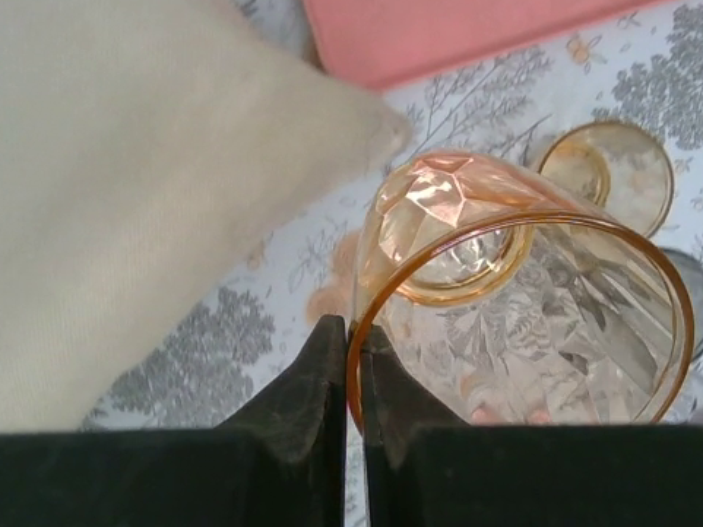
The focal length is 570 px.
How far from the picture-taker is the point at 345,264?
0.405 m

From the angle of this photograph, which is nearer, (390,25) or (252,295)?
(390,25)

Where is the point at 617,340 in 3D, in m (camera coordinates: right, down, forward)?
(0.079, 0.023, 0.170)

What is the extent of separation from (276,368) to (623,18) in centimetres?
33.3

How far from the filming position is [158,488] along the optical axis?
3.1 cm

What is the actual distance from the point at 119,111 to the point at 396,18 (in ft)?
0.641

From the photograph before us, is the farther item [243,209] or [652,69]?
[652,69]

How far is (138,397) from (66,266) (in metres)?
0.188

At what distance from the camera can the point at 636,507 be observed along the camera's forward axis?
1.20 inches

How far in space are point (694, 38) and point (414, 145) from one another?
189 mm

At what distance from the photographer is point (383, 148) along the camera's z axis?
0.314 meters

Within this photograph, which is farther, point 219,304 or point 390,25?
point 219,304

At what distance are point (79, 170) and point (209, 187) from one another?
6.0 cm

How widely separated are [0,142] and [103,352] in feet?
0.396

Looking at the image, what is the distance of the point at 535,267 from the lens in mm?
200

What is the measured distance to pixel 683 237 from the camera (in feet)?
1.256

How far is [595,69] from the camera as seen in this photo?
36.8cm

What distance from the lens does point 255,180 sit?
292 mm

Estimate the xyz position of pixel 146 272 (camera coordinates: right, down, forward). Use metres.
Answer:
(-0.106, 0.005, 0.295)

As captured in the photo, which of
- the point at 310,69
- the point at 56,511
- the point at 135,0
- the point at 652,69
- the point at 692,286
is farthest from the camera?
the point at 652,69

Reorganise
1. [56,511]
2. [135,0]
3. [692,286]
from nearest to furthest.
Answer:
1. [56,511]
2. [135,0]
3. [692,286]

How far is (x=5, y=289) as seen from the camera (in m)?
0.279

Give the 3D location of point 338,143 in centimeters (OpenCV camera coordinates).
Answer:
(-0.7, -6.3, 30.1)
